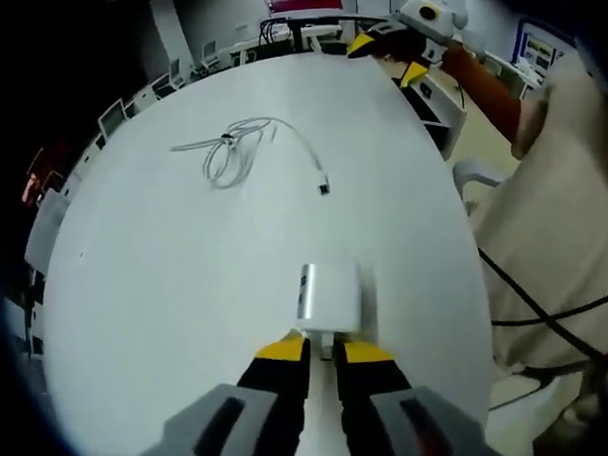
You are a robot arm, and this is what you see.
[request] Of pixel (457, 366) and pixel (421, 77), which one is farther from the camera?
[reply] pixel (421, 77)
[request] Tell me how far it is between pixel (299, 229) and pixel (178, 163). Roughly is fine. Spell it out.
[reply] nine inches
[request] farther from camera: pixel (435, 364) or pixel (359, 216)?
[reply] pixel (359, 216)
